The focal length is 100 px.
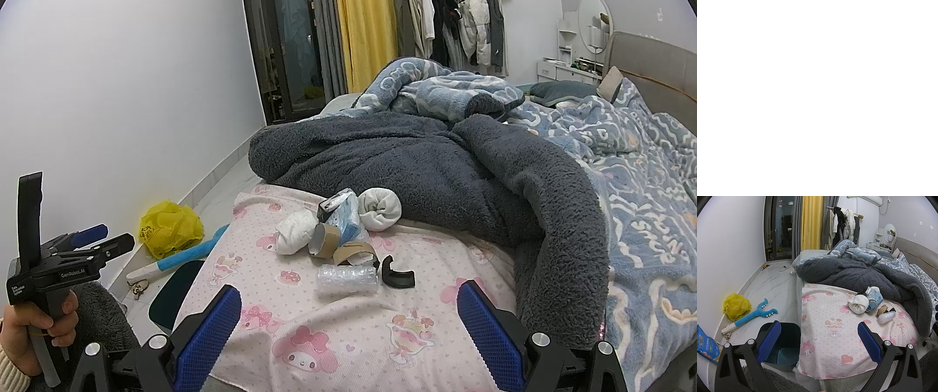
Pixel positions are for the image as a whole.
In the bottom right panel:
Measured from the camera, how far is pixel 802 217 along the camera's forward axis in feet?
4.804

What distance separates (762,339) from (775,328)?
2.6cm

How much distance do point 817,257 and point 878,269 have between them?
423 millimetres

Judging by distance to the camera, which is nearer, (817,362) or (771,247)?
(817,362)

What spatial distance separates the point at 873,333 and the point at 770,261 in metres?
2.477

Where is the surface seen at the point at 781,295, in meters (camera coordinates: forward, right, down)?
(1.116, -0.434, 0.012)

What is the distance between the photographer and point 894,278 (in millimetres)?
383

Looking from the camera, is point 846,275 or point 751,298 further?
point 751,298

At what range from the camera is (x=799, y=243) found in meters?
1.779

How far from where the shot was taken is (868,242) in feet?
6.858

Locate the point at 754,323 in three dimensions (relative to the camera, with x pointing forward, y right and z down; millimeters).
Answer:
(737, -588, 275)

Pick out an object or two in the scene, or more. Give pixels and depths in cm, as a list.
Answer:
- dark teal bin (788, 347): 58.9 cm

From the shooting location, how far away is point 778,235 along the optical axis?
6.317ft

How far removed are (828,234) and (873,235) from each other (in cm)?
145.5

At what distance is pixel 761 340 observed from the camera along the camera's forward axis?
0.068 m

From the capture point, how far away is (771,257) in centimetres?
219.9

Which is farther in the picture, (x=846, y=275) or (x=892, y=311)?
(x=846, y=275)

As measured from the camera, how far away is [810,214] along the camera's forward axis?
1.451m
